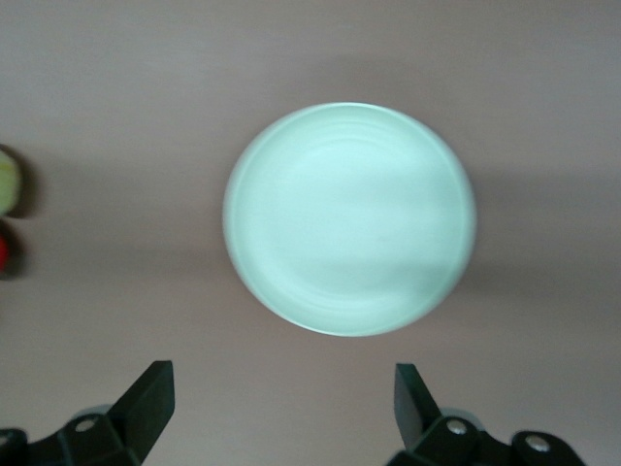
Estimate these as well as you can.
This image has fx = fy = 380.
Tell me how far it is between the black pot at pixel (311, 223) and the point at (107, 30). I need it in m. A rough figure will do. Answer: I can't see the black pot here.
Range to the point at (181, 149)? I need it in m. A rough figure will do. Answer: around 0.37m
